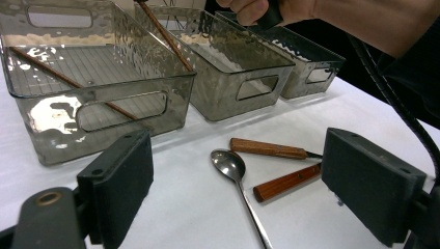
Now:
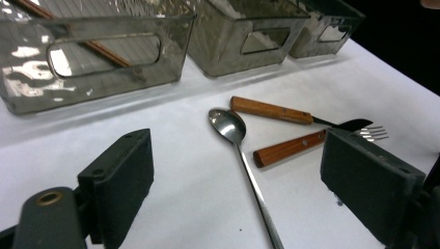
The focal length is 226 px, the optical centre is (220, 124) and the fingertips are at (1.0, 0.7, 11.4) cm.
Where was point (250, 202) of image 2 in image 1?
[253, 236]
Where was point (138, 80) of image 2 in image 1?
[148, 130]
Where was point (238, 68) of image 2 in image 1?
[235, 112]
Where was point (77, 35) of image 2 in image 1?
[100, 98]
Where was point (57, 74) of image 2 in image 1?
[82, 129]
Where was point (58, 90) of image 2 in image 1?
[80, 142]
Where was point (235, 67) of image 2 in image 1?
[232, 112]
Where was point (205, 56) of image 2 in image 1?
[206, 104]
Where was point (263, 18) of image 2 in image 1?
[253, 69]
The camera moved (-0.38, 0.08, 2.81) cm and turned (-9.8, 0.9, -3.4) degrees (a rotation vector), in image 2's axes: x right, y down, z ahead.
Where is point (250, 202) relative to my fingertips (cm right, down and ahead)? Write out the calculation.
Same point in image 1: (253, 236)
Lens distortion: small
With the camera's turn undone = (253, 236) rotated by (9.8, -0.9, 3.4) degrees = (242, 193)
Disparity in y = 193 - 202 = -9 px, too small to triangulate
Depth: about 18.2 cm
Right of the camera = (x - centre x) * depth / focal length = (250 - 220) * 18.2 / 226 = 2.4 cm
Down from the camera = (y - centre y) * depth / focal length = (202 - 124) * 18.2 / 226 = 6.3 cm
Offset = (right, down, depth) - fingertips = (2.4, 6.3, 18.2) - (1.0, 0.7, 11.4) = (1.4, 5.6, 6.8) cm
Is that point where the fingertips would close? no
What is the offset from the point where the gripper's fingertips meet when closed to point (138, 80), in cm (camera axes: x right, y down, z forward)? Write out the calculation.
Same point in image 1: (148, 130)
Lens distortion: small
With the camera's turn undone = (148, 130) rotated by (9.8, -0.9, 3.4) degrees = (144, 87)
Disparity in y = 87 - 80 = 7 px, too small to triangulate
Depth: about 21.4 cm
Right of the camera = (x - centre x) * depth / focal length = (138 - 220) * 21.4 / 226 = -7.8 cm
Down from the camera = (y - centre y) * depth / focal length = (80 - 124) * 21.4 / 226 = -4.2 cm
Offset = (right, down, depth) - fingertips = (-7.8, -4.2, 21.4) - (1.0, 0.7, 11.4) = (-8.8, -4.9, 10.0) cm
Is that point where the fingertips would close? no
